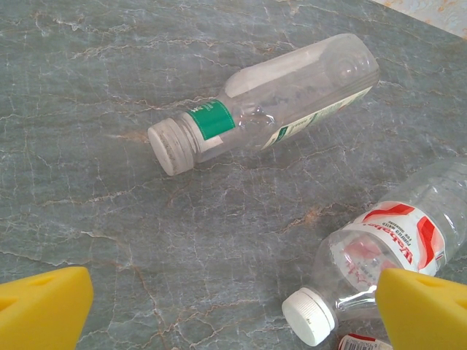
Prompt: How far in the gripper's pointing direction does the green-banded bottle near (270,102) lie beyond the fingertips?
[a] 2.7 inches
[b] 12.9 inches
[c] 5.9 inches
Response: c

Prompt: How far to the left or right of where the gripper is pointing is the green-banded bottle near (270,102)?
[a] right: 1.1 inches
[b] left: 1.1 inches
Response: a

